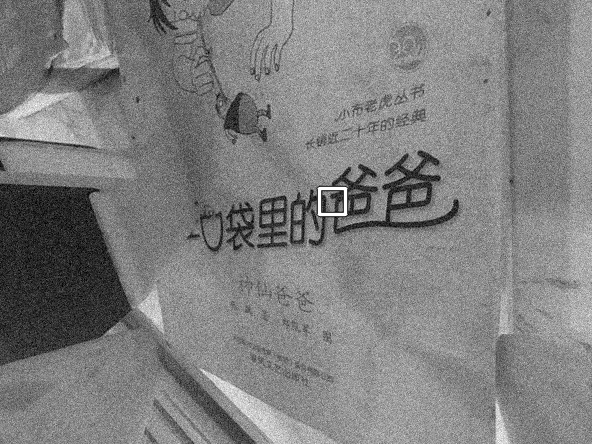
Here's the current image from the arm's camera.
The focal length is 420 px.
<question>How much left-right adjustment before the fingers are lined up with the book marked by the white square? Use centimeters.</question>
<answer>right by 0.2 cm</answer>
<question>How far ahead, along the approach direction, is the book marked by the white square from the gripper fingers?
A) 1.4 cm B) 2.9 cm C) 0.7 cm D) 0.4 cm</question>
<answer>B) 2.9 cm</answer>
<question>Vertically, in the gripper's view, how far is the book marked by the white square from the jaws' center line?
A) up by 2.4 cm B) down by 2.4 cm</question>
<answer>A) up by 2.4 cm</answer>
